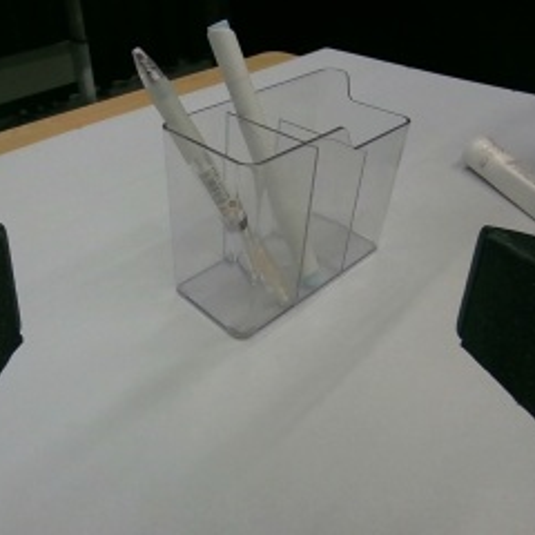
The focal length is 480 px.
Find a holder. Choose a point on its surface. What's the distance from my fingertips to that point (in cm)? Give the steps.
Where the fingertips would meet: at (246, 295), depth ≈ 11.2 cm
Holder: at (313, 192), depth ≈ 22.5 cm
Forward = object depth - fingertip depth = 22.5 - 11.2 = 11.3 cm
Right of the fingertips ≈ 4.2 cm
Down from the fingertips ≈ -4.1 cm
Distance = √(forward² + right² + down²) = √(11.3² + 4.2² + (-4.1)²) = 12.7 cm
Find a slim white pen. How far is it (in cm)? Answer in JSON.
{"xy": [284, 190], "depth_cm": 20.8}
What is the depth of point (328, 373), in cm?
23.4
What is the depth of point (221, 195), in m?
0.212
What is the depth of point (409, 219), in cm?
33.9
